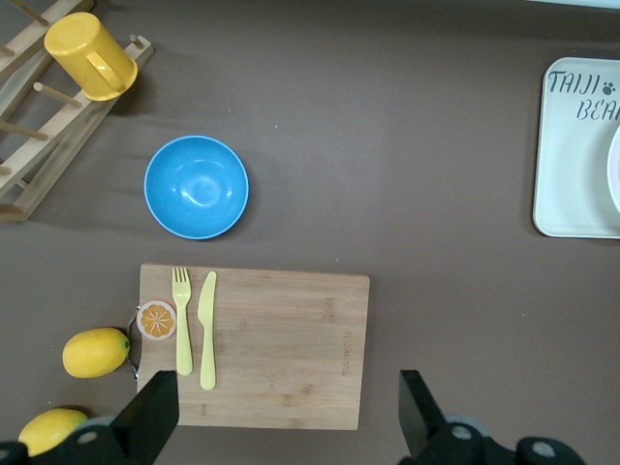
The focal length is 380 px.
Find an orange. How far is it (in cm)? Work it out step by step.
Location: (156, 319)
Edges: (156, 300), (156, 339)
Apparent size = 339 - 300 = 39 px
Physical size: about 5.6 cm
Depth = focal length * physical size / apparent size = 380 * 5.6 / 39 = 54.6 cm
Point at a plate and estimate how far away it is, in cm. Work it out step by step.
Location: (197, 186)
Edges: (144, 187), (248, 187)
Apparent size = 248 - 144 = 104 px
Physical size: about 13.3 cm
Depth = focal length * physical size / apparent size = 380 * 13.3 / 104 = 48.6 cm
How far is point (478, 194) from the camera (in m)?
0.565
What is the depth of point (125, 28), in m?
0.514
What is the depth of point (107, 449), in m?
0.098
